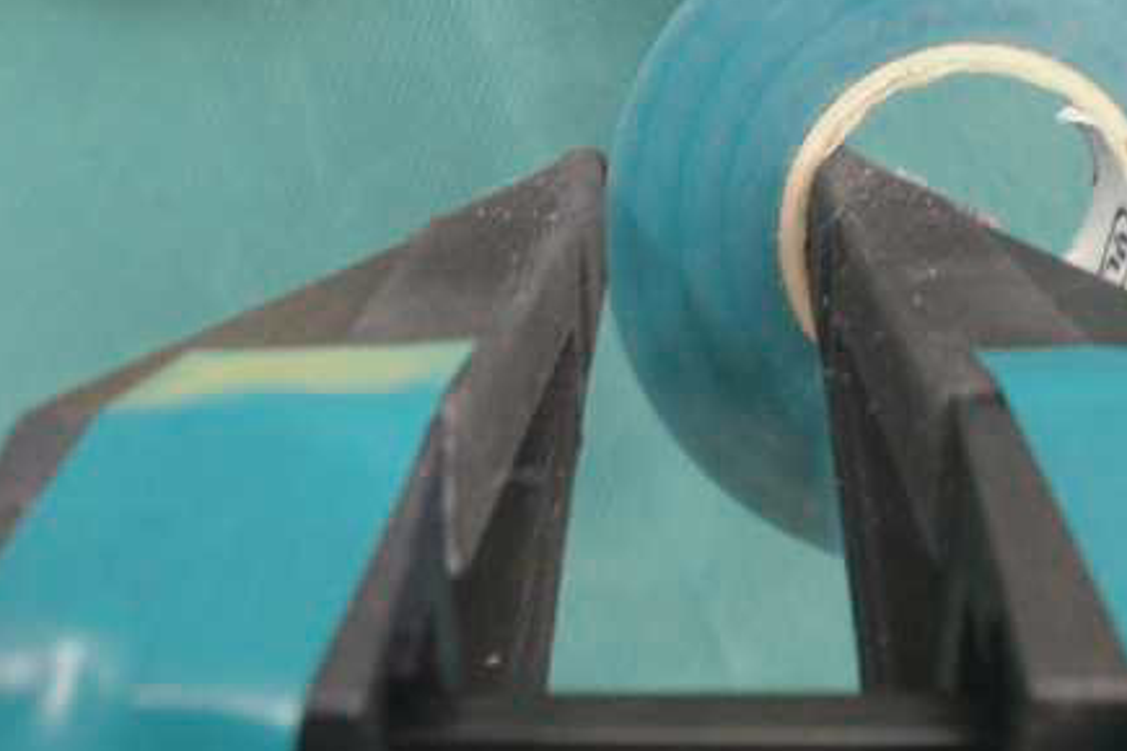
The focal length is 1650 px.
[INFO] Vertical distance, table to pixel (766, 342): 77 mm
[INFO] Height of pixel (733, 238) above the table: 77 mm
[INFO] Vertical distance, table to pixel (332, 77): 0 mm
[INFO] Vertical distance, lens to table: 231 mm
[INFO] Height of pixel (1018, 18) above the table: 80 mm
